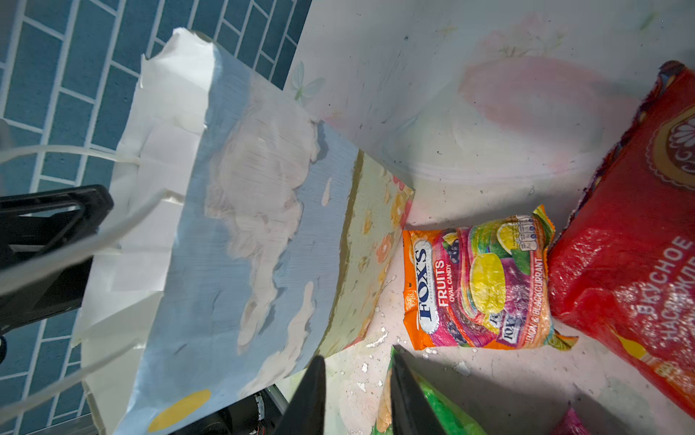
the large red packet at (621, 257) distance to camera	6.6in
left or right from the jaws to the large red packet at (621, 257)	Right
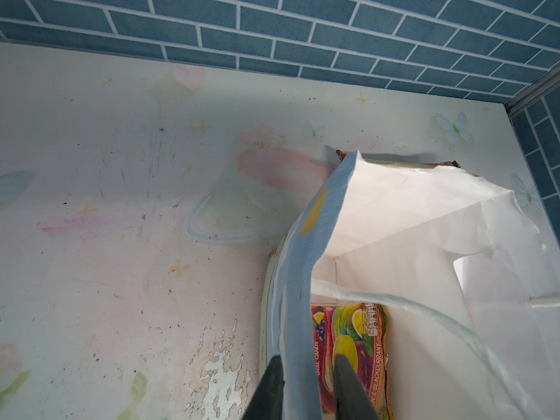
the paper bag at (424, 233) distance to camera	8.8in
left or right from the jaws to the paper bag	Right
